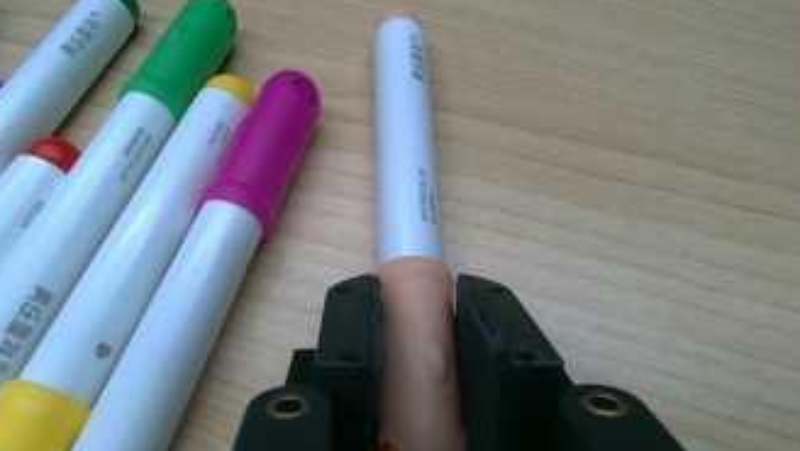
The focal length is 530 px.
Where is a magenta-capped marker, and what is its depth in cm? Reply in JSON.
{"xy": [252, 179], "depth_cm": 12.1}
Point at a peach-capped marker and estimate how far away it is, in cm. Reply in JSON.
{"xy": [420, 420], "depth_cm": 8.0}
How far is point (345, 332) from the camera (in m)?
0.076
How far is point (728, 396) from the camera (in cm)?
11.1
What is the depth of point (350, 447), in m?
0.071
